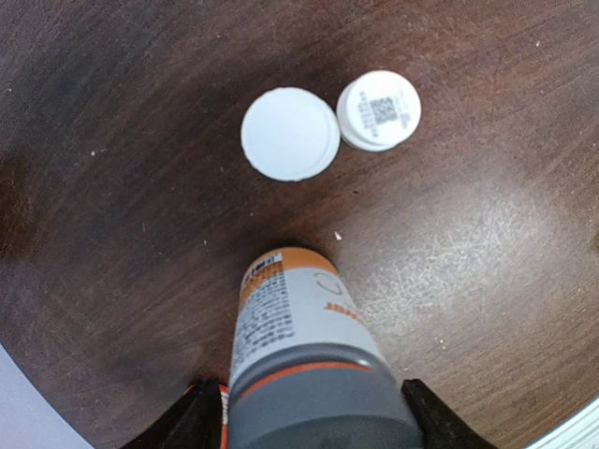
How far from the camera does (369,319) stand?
0.568 ft

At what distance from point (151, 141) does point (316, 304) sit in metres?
0.126

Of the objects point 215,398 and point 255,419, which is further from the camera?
point 215,398

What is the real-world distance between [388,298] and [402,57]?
0.128 meters

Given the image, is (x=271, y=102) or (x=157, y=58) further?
(x=157, y=58)

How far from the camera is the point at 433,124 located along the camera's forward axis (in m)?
0.142

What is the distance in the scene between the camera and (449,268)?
6.36 inches

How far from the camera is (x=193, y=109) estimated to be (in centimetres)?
14.7

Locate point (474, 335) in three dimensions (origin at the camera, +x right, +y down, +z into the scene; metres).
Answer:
(0.105, 0.064, 0.173)

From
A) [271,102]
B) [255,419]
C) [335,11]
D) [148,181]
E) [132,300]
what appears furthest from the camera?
[132,300]

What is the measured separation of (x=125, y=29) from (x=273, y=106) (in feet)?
0.429

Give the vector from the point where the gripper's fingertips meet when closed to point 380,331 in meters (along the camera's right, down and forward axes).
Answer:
(0.041, 0.004, 0.082)

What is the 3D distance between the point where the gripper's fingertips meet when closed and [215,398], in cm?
3.1

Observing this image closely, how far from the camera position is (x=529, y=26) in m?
0.120

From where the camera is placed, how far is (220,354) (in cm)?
18.7

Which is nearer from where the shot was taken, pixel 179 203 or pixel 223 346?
pixel 179 203

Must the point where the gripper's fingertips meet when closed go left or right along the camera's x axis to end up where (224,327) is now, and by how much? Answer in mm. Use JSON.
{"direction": "left", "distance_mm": 52}

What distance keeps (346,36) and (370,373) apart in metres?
0.144

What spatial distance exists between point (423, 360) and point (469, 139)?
13.4cm

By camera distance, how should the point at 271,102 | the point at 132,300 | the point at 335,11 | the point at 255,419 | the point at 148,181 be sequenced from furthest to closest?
the point at 132,300 → the point at 148,181 → the point at 335,11 → the point at 271,102 → the point at 255,419

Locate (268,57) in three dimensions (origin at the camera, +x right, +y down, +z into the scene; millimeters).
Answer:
(-19, -87, 138)

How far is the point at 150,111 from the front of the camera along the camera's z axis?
0.485ft

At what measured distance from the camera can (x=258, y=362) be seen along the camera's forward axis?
0.077 m

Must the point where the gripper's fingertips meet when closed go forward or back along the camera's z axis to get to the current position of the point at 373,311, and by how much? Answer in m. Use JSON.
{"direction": "forward", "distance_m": 0.078}

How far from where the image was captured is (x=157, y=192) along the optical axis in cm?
16.0

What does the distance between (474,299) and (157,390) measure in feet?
0.760

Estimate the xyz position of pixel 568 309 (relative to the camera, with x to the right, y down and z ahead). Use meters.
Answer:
(0.182, 0.053, 0.164)
